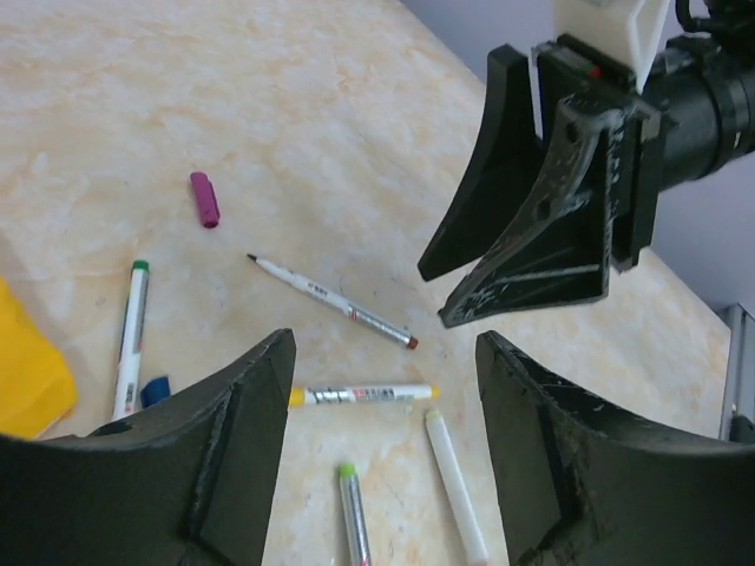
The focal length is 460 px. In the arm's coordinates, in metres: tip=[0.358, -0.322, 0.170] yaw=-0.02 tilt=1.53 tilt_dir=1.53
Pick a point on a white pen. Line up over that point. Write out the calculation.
White pen: pixel (295, 280)
Where the gripper would land: (281, 465)
Offset right in the picture: about -0.011 m (measured parallel to the ground, though from here the point appears right of the landing spot)
Offset up in the picture: about 0.119 m
Picture right, in the arm's axes = (cos(yaw), sin(yaw)) = (cos(-0.02), sin(-0.02)) = (1.000, -0.020)
Picture up, in the arm's axes = (-sin(yaw), cos(yaw)) = (0.020, 1.000)
Move = offset right * picture right + offset up * picture up = -0.011 * (1.000, -0.020) + 0.119 * (0.020, 1.000) = (-0.009, 0.119) m
Target = tip + move = (0.358, -0.322) + (-0.009, 0.119) = (0.349, -0.203) m
Distance to move = sqrt((-0.009)^2 + 0.119^2) = 0.119 m
Lined up before the move (within 0.02 m)? 0.119 >= 0.02, so no
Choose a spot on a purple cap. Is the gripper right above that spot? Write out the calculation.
Purple cap: pixel (201, 183)
Where the gripper would land: (281, 465)
Offset right in the picture: about -0.088 m
Offset up in the picture: about 0.172 m
Picture right, in the arm's axes = (cos(yaw), sin(yaw)) = (cos(-0.02), sin(-0.02)) = (1.000, -0.020)
Picture up, in the arm's axes = (-sin(yaw), cos(yaw)) = (0.020, 1.000)
Move = offset right * picture right + offset up * picture up = -0.088 * (1.000, -0.020) + 0.172 * (0.020, 1.000) = (-0.085, 0.174) m
Target = tip + move = (0.358, -0.322) + (-0.085, 0.174) = (0.273, -0.148) m
Distance to move = sqrt((-0.085)^2 + 0.174^2) = 0.194 m
Lined up (within 0.02 m)? 0.194 >= 0.02, so no
